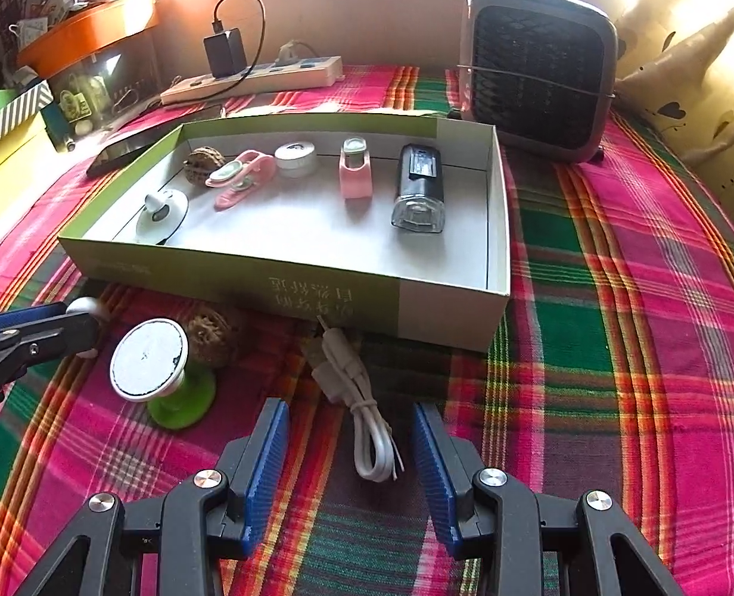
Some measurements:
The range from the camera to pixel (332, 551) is 10 cm.
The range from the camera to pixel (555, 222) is 20 cm.
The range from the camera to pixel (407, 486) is 11 cm.
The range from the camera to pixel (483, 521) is 7 cm.
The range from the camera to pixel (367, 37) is 45 cm.
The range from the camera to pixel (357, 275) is 12 cm.
